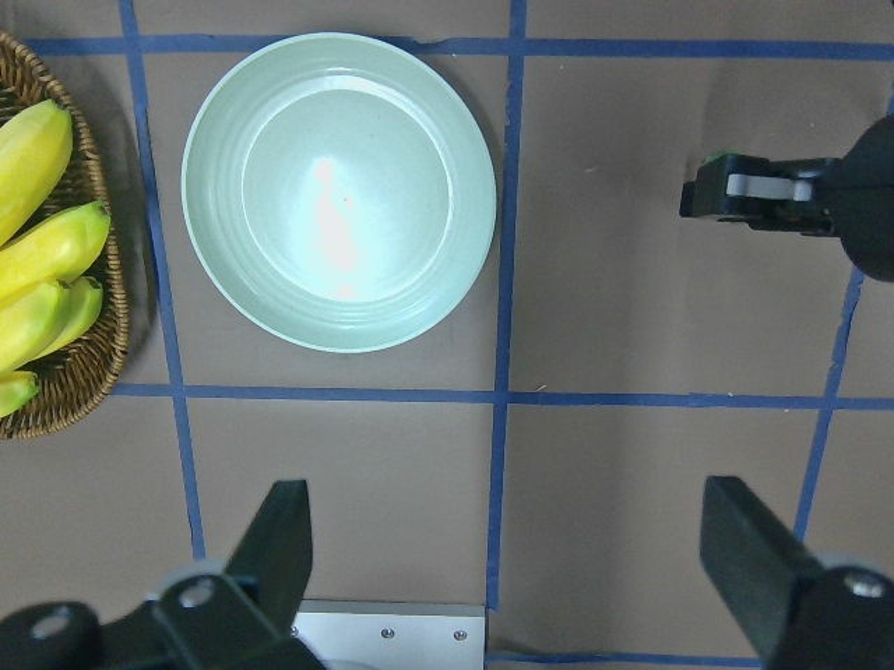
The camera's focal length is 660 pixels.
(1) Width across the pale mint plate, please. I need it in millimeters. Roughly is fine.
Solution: 196
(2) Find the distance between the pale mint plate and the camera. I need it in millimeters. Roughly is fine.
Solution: 427
